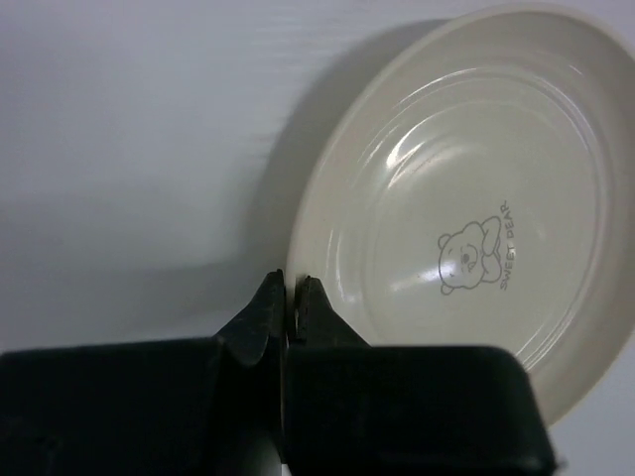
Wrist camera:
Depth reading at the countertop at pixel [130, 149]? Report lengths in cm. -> 12.3 centimetres.
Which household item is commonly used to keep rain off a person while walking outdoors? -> An umbrella.
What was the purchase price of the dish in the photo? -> The photo does not show its price.
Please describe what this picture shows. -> A black gripper is at the rim of a cream plate decorated with a small bear drawing, above a pale, smooth surface.
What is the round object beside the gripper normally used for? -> Serving or holding food.
